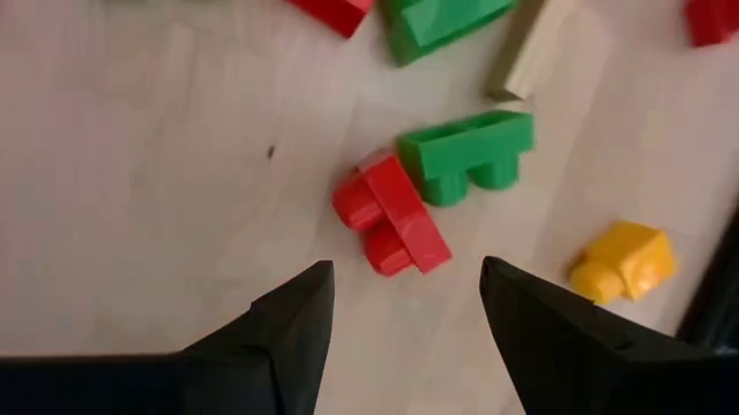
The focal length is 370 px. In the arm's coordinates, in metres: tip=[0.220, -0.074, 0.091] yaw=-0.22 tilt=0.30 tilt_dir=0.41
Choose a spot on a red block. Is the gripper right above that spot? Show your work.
Red block: at (390, 213)
Where the gripper would land: (351, 216)
Gap right in the picture: about 0.019 m
Gap up in the picture: about 0.002 m
Picture right, in the arm's axes = (cos(yaw), sin(yaw)) = (cos(-0.22), sin(-0.22)) = (0.976, -0.218)
Picture up, in the arm's axes = (-sin(yaw), cos(yaw)) = (0.218, 0.976)
Move = gap right * picture right + gap up * picture up = 0.019 * (0.976, -0.218) + 0.002 * (0.218, 0.976) = (0.019, -0.002) m
Goal = tip + move = (0.220, -0.074) + (0.019, -0.002) = (0.239, -0.076) m
Length of the move = sqrt(0.019^2 + (-0.002)^2) = 0.019 m
Lined up (within 0.02 m)? 0.019 < 0.02, so yes
